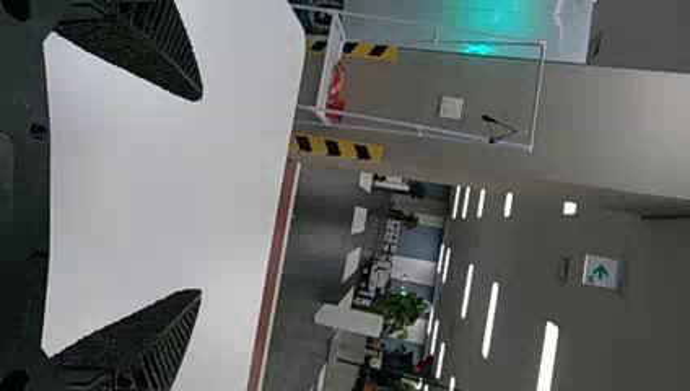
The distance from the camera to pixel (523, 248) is 5.04 meters.
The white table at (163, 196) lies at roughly 0.32 meters from the camera.
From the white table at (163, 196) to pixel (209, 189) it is 0.07 meters.
